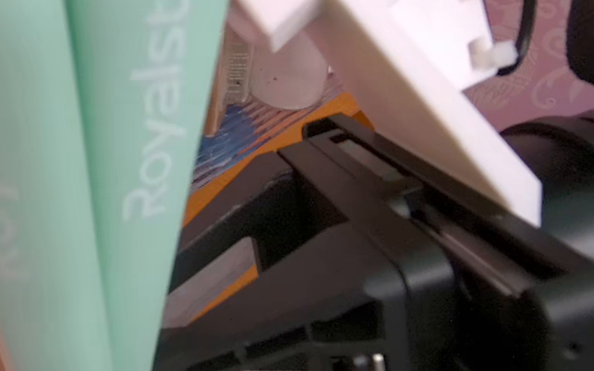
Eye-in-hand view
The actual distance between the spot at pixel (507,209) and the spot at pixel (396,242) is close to 1 inch.
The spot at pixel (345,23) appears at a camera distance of 4 inches.
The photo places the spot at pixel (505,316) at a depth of 4 inches.
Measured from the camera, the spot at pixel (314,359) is 5 inches away.
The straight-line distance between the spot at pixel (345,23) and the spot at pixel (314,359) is 3 inches.
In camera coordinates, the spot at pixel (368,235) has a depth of 5 inches.
